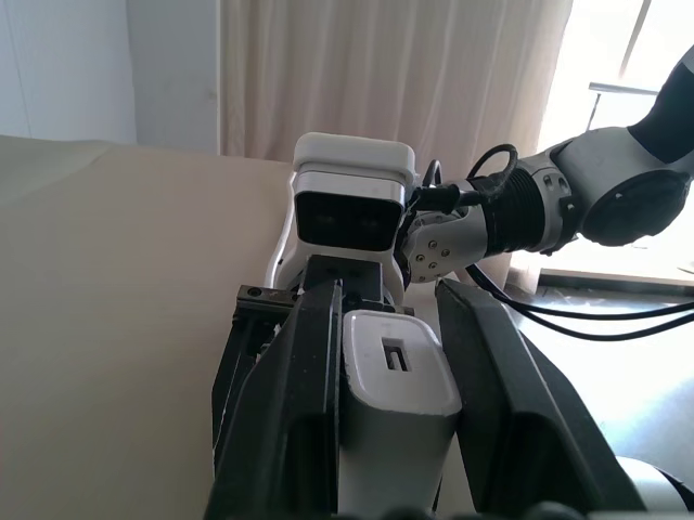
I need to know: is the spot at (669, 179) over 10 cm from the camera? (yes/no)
yes
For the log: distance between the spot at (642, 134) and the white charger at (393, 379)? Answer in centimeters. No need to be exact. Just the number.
28
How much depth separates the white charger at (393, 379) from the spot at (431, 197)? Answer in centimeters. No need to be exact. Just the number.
10
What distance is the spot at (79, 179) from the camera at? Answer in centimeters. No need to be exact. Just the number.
49
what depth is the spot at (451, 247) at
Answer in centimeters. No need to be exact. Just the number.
27
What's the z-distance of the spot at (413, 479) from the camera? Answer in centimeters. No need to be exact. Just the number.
8
